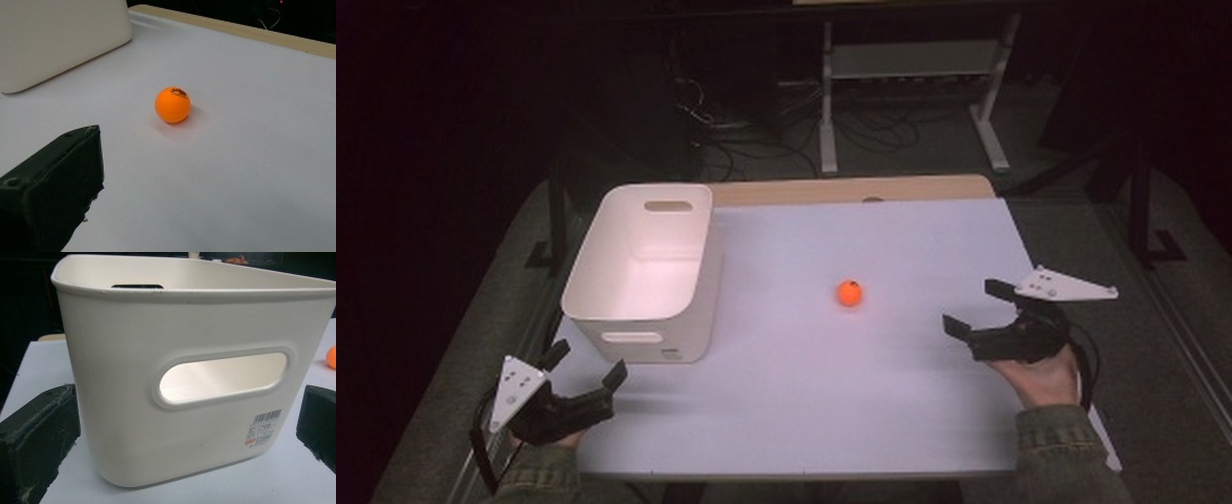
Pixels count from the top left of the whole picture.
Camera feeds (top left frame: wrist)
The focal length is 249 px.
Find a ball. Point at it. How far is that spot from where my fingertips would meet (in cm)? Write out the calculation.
Where the fingertips would meet: at (217, 129), depth ~ 11.2 cm
Ball: at (172, 104), depth ~ 26.1 cm
Forward = object depth - fingertip depth = 26.1 - 11.2 = 14.9 cm
Right of the fingertips ~ -3.5 cm
Down from the fingertips ~ -1.8 cm
Distance = sqrt(forward**2 + right**2 + down**2) = sqrt(14.9**2 + (-3.5)**2 + (-1.8)**2) = 15.4 cm
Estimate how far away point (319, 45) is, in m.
0.439
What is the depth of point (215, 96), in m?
0.319
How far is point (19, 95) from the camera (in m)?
0.362
